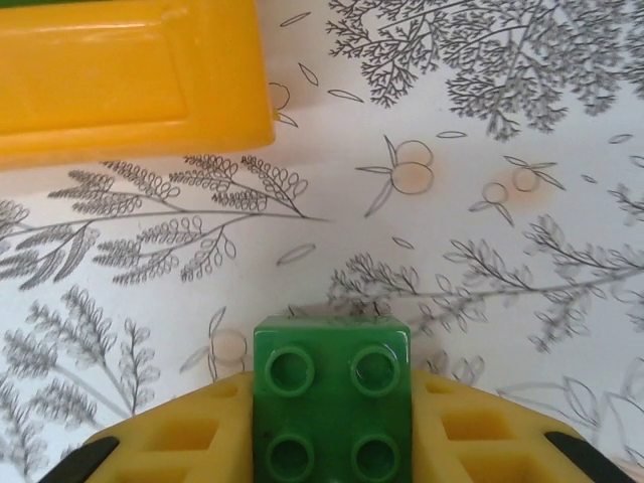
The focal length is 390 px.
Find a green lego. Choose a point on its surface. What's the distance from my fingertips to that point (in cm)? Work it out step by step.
Where the fingertips would meet: at (329, 390), depth: about 9.3 cm
Green lego: at (332, 382), depth: about 7.4 cm
Ahead = object depth - fingertip depth = 7.4 - 9.3 = -1.9 cm
Right of the fingertips: about 0.0 cm
Down from the fingertips: about -0.9 cm
Total distance = sqrt(ahead^2 + right^2 + down^2) = sqrt((-1.9)^2 + 0.0^2 + (-0.9)^2) = 2.1 cm
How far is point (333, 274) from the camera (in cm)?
10.4
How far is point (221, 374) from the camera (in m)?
0.102
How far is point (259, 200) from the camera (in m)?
0.106
